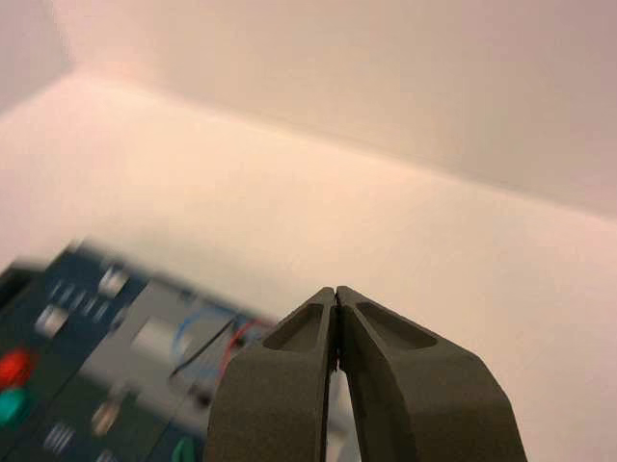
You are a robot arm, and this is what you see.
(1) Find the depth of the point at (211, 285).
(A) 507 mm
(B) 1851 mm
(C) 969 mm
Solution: (A) 507 mm
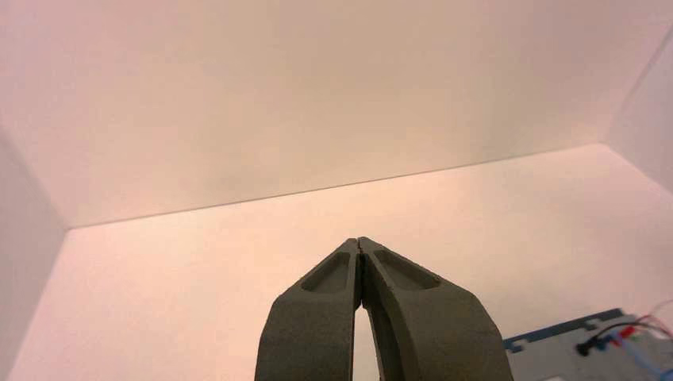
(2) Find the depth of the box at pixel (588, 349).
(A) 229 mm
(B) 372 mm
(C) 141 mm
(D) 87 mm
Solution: (B) 372 mm
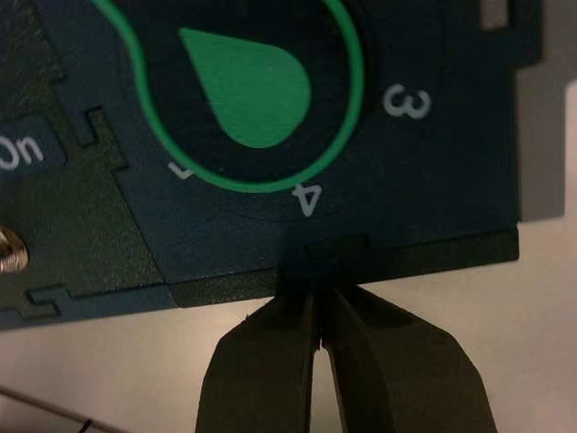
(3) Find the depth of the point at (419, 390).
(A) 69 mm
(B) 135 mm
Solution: (A) 69 mm
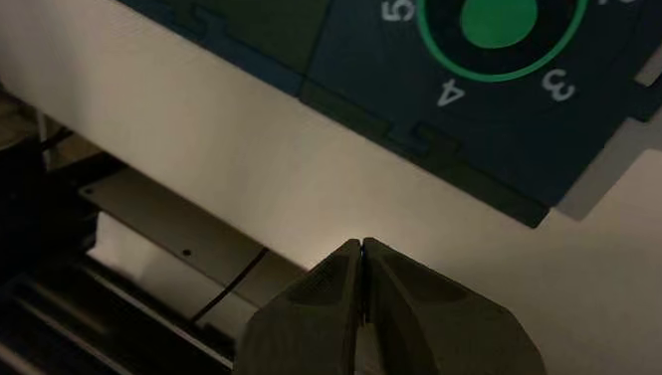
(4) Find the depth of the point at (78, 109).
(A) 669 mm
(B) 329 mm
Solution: (B) 329 mm
